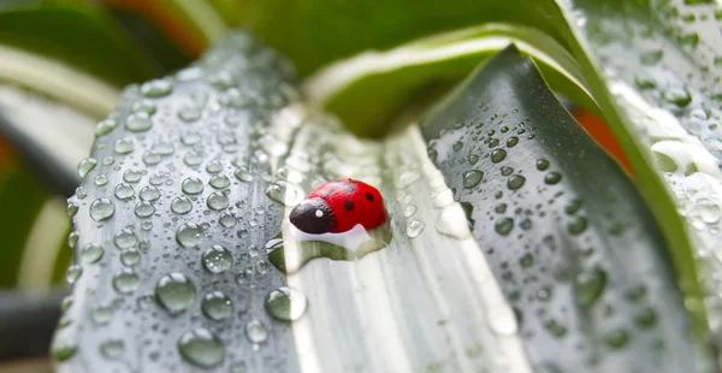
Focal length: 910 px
In the real scene, the water droplet seen at column 201, row 348 and the ladybug shell seen at column 341, row 207 are separated by 1.0in, point to point.
The range from the camera to the ladybug shell is 4.3in.
